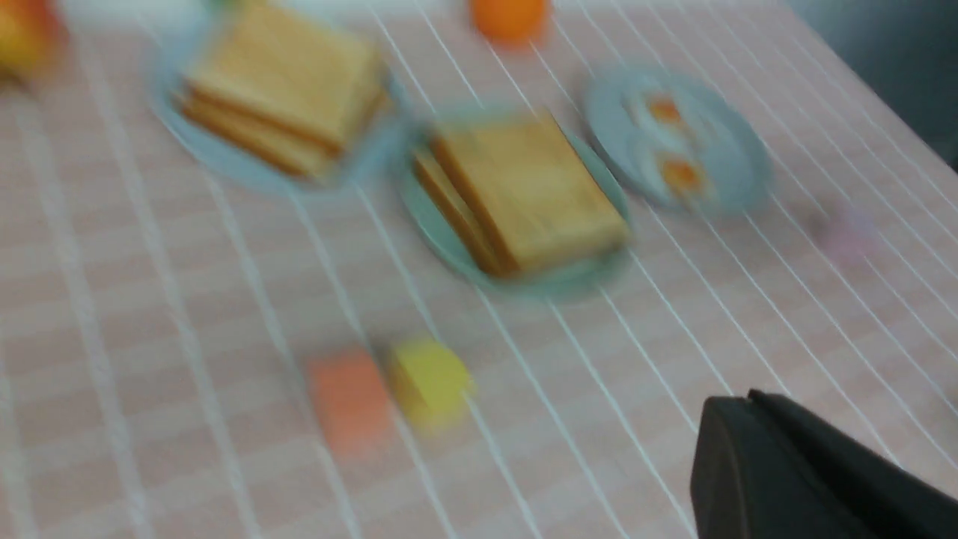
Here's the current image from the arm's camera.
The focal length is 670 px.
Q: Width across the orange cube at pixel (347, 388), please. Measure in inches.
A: 1.5 in
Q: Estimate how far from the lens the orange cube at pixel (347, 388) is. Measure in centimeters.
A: 36.2 cm
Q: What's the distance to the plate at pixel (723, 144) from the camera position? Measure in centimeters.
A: 68.6 cm
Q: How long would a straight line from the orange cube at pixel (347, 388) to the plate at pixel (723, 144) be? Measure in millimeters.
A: 493 mm
